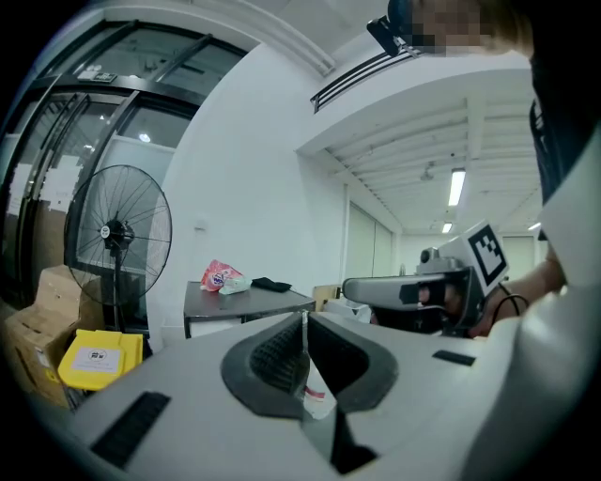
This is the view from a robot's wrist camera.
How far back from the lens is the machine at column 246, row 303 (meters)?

~0.56 meters.

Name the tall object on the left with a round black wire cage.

It is a standing electric fan.

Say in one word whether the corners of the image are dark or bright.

Dark

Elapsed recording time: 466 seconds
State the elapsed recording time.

The elapsed recording time is 466 seconds.

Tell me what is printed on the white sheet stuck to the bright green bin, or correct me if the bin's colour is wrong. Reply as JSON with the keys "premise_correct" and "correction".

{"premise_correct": false, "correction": "The bin is yellow, not green."}

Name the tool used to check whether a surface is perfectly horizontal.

A spirit level

